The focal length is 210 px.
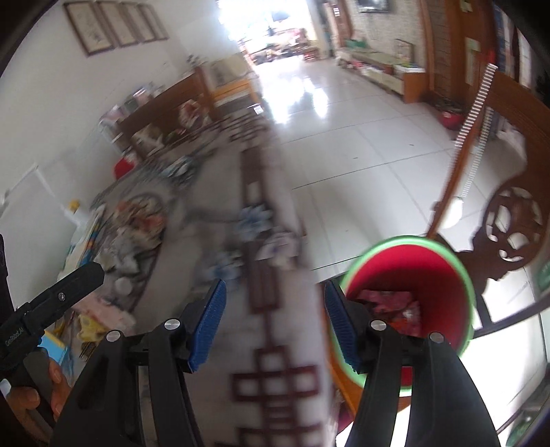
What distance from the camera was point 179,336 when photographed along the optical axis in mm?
69

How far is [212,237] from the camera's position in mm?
325

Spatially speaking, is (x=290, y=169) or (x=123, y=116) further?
(x=290, y=169)

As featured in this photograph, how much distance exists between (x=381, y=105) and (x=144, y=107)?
2.122 meters

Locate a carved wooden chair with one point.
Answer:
[512,220]

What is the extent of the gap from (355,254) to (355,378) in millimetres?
857

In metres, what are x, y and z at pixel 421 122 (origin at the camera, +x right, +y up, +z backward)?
(1.333, 0.998, -1.396)

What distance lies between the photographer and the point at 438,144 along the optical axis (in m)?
1.205

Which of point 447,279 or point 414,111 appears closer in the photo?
point 447,279

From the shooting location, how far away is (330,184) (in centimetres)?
130.8

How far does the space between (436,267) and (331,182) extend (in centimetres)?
110.1

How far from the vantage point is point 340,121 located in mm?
1699

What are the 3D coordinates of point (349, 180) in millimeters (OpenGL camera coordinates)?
(479, 331, -1276)

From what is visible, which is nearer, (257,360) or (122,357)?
(122,357)

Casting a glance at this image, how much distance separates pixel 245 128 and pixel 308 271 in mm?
420

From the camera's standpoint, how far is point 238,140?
483mm

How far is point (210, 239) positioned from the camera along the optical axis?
0.324 meters

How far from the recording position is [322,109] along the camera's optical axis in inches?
75.99
